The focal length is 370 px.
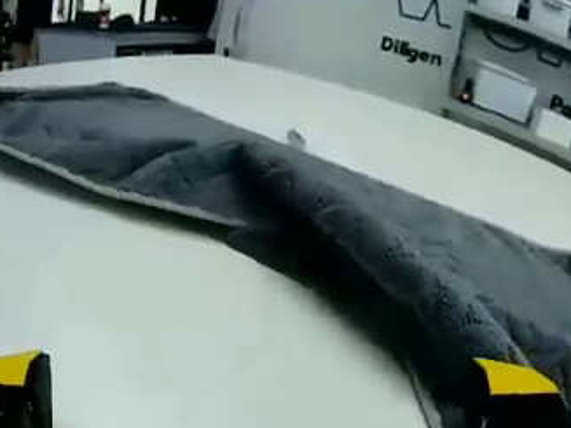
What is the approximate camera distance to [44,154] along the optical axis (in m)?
0.259

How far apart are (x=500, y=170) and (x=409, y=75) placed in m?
2.141

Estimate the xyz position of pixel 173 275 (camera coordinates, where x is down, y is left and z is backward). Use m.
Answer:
(0.034, 0.061, -0.196)

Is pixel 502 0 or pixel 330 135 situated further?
pixel 502 0

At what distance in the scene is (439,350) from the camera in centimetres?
15.7

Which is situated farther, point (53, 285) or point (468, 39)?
point (468, 39)

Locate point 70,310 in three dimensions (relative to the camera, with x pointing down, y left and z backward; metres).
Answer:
(0.049, 0.103, -0.154)

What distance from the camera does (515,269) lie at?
25.6 centimetres

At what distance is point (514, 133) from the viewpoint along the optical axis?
1742 mm

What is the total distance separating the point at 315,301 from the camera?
0.662ft

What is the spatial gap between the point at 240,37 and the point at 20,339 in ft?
9.637

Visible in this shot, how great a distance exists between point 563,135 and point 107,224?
2200mm

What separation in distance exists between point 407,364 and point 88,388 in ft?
0.488

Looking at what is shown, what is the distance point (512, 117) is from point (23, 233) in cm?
234.8

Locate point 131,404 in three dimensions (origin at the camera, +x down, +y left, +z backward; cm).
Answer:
(7.6, 5.8, -12.2)

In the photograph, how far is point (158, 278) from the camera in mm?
190

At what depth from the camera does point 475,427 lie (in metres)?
0.079

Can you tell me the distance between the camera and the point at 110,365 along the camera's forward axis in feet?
0.441

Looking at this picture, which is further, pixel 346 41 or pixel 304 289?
pixel 346 41

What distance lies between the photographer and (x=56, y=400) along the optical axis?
111 mm

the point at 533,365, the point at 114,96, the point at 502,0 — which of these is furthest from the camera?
the point at 502,0

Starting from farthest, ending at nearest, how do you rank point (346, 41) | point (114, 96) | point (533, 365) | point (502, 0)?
point (346, 41), point (502, 0), point (114, 96), point (533, 365)

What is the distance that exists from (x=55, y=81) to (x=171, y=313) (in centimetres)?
60.8
